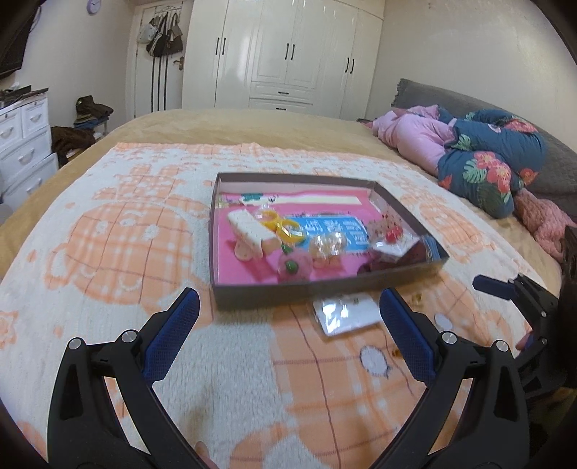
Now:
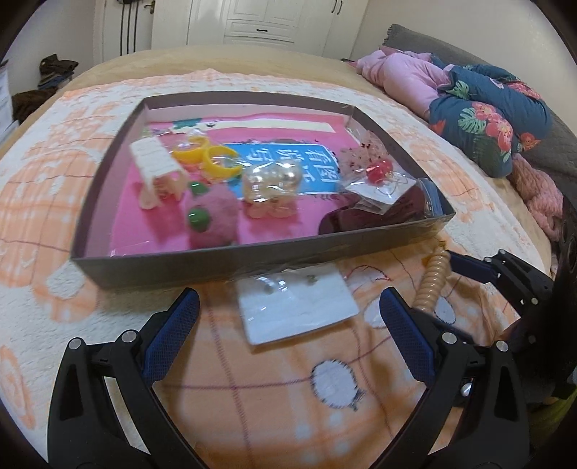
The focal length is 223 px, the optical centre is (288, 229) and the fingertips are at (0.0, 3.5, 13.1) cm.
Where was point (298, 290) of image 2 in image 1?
[349, 307]
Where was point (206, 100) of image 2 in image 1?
[265, 179]
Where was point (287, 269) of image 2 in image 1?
[341, 295]
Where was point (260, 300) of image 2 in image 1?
[328, 312]
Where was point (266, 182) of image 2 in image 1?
[325, 246]
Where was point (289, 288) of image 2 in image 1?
[344, 305]
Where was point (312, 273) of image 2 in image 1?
[356, 297]
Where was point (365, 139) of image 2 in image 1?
[383, 210]
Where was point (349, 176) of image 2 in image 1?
[375, 240]
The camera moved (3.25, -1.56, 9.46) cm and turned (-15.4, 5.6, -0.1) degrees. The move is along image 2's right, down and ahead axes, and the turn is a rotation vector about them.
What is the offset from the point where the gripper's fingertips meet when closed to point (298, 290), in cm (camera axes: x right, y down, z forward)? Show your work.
Same point in image 1: (349, 307)
Lens distortion: too large to triangulate
Estimated depth ~ 12.2 cm
Right of the camera = (x - centre x) * depth / focal length = (298 - 288) * 12.2 / 223 = 0.5 cm
Down from the camera = (y - centre y) * depth / focal length = (290 - 229) * 12.2 / 223 = 3.3 cm
From the fingertips = (right, down, depth) - fingertips = (0.5, 3.3, 12.2) - (0.0, 3.5, 13.1) = (0.5, -0.2, -0.9) cm
Is that point where the fingertips would close? yes
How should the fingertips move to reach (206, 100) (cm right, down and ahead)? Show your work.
Same point in image 1: (265, 179)
Lens distortion: too large to triangulate
Estimated depth ~ 22.9 cm
Right of the camera ~ -10.1 cm
Down from the camera ~ -16.1 cm
From the fingertips = (right, down, depth) - fingertips = (-10.1, -16.1, 22.9) - (0.0, 3.5, 13.1) = (-10.1, -19.6, 9.8) cm
Is that point where the fingertips would close? no
